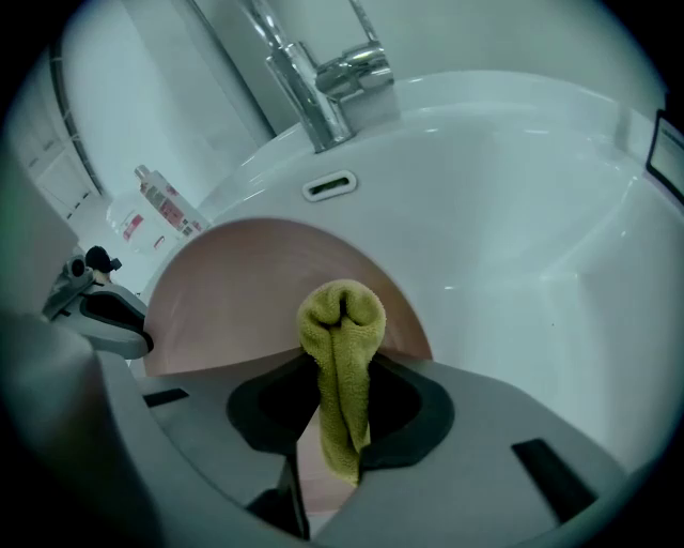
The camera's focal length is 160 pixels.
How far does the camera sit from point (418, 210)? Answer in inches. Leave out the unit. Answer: 4.7
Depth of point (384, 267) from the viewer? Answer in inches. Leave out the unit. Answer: 6.4
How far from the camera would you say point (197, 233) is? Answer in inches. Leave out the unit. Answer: 11.2
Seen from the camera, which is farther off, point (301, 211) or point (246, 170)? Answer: point (246, 170)
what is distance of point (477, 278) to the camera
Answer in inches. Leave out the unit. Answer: 5.1
